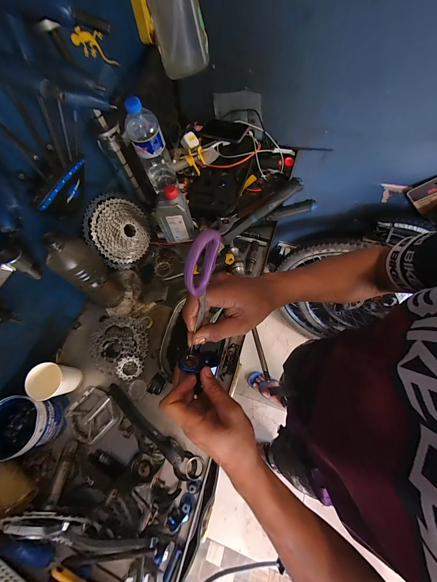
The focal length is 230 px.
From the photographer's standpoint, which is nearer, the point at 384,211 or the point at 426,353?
the point at 426,353

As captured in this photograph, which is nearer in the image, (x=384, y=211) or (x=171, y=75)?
(x=171, y=75)

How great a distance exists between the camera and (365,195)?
86.0 cm

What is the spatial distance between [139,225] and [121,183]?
113mm

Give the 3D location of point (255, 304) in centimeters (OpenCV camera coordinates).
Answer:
(4.5, 1.4, 28.4)

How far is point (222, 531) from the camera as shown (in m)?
1.133

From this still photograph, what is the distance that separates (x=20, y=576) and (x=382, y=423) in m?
0.634

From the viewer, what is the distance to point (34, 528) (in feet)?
1.217

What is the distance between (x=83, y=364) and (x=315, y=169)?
0.945 m

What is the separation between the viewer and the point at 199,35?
0.251 metres

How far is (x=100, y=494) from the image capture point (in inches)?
18.17

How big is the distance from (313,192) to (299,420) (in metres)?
0.791

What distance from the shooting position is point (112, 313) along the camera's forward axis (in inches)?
23.52

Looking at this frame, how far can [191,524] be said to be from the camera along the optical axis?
1.488ft

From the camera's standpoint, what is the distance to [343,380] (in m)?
0.336

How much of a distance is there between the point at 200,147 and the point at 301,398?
2.419 feet

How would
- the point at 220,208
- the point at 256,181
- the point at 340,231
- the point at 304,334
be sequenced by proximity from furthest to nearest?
the point at 304,334 → the point at 340,231 → the point at 256,181 → the point at 220,208

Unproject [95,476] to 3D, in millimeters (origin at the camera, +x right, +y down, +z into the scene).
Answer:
(-247, 368, 472)

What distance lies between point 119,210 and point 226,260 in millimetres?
299

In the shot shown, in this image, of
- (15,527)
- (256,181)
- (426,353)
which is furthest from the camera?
(256,181)

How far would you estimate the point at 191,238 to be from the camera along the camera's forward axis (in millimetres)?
654

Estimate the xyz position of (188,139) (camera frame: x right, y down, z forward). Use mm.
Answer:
(-98, -484, 709)

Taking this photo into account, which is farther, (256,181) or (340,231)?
(340,231)
